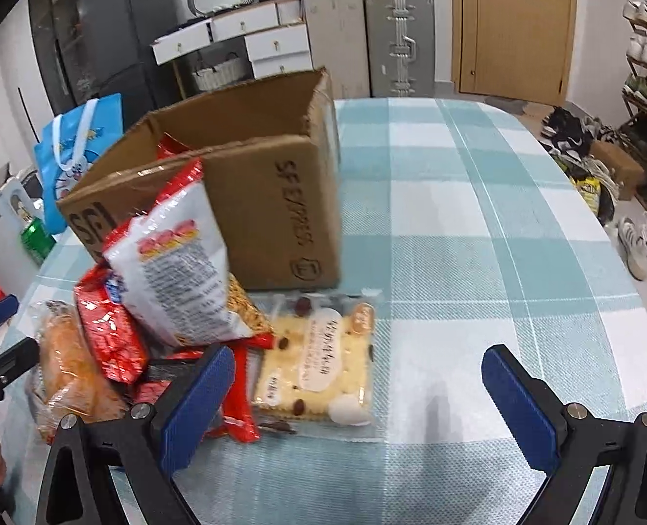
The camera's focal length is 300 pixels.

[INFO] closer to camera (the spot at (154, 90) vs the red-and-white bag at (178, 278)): The red-and-white bag at (178, 278)
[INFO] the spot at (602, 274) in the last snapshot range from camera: 18.2 centimetres
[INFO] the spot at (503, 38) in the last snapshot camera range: 153.6 centimetres
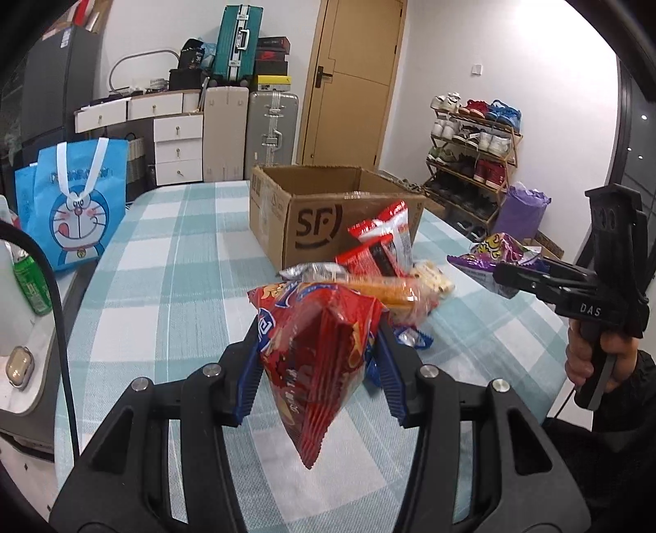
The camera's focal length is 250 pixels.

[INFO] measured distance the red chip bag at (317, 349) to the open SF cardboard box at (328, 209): 27.1 centimetres
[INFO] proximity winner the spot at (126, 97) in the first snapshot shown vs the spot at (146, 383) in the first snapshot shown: The spot at (146, 383) in the first snapshot shown
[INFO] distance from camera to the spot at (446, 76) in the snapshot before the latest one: 193.8 centimetres
